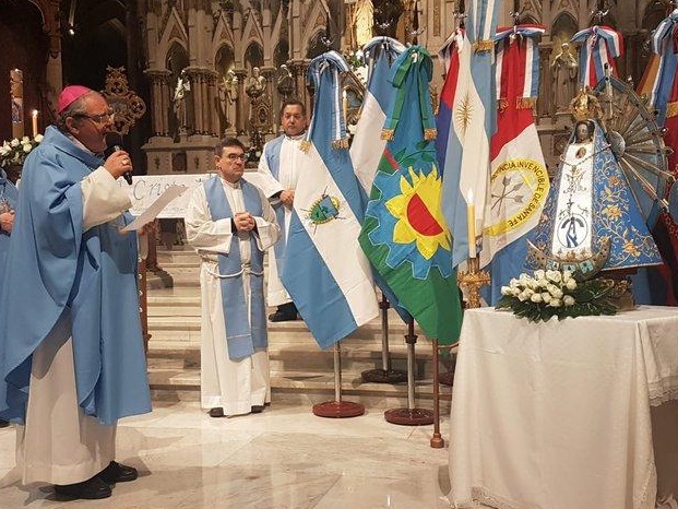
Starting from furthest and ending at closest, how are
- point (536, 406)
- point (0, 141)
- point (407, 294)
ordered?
point (0, 141) → point (407, 294) → point (536, 406)

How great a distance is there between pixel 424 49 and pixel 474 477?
2436mm

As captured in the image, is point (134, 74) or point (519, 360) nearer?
point (519, 360)

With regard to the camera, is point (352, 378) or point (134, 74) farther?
point (134, 74)

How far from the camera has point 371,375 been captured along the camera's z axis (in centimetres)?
538

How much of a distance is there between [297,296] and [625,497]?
2557 mm

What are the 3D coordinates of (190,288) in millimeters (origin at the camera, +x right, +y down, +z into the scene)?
(-1514, 351, 7727)

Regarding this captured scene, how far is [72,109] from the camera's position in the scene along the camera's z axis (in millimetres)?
3546

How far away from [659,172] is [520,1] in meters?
6.38

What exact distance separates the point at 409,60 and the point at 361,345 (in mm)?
2450

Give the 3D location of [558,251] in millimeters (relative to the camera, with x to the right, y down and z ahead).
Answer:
(881, -11, 3056)

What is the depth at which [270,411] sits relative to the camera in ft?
17.0

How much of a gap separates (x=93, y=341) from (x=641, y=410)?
2309mm

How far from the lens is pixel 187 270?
8.49 metres

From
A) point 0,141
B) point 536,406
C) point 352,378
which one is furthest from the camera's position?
point 0,141

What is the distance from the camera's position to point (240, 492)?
11.8 ft

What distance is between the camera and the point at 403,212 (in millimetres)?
4305

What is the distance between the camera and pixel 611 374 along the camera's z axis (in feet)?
8.68

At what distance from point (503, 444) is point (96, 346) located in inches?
72.4

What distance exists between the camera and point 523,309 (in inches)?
115

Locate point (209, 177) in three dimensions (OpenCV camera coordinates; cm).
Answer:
(-98, -58, 570)

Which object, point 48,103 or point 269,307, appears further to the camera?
point 48,103

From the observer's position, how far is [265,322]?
17.4 ft
